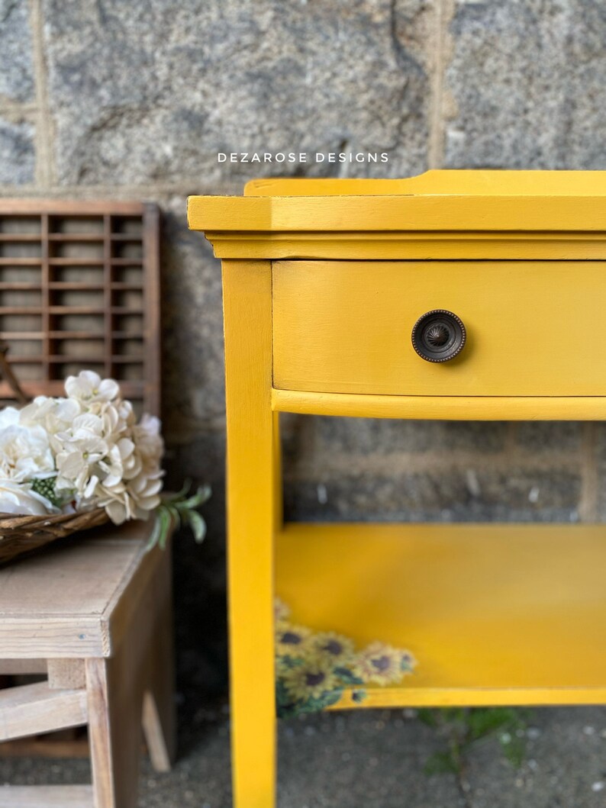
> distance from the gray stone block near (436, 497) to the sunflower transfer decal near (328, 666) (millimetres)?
About 298 mm
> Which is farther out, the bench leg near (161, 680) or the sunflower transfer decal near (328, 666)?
The bench leg
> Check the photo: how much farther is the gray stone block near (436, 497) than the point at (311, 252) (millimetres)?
About 346 mm
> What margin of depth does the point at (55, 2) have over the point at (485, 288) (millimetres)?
About 249 mm
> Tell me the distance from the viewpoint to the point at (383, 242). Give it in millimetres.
About 581 mm
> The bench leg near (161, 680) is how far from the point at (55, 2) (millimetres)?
About 644 mm
